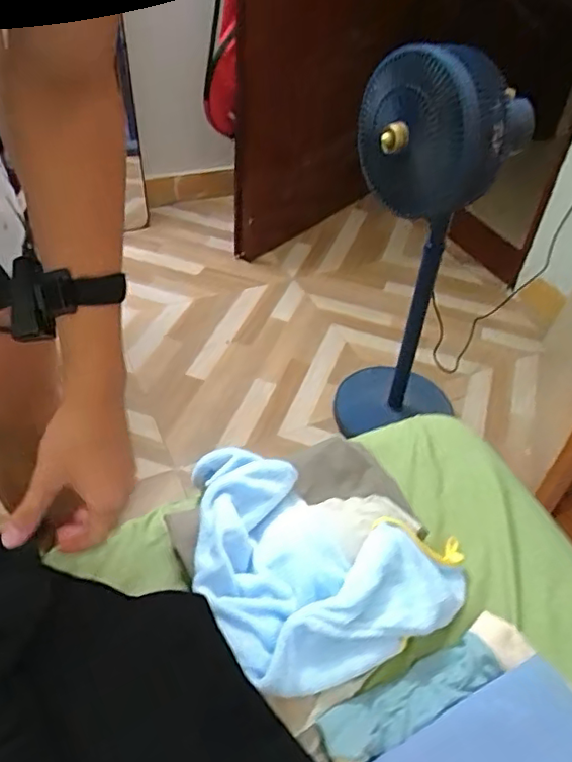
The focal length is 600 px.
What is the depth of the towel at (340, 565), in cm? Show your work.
Opposite edges: (191, 579), (465, 579)
True size: about 28.1 cm
Size in pixels = 465 - 191 = 274 px
Depth = focal length * true size / size in pixels = 600 * 28.1 / 274 = 61.5 cm
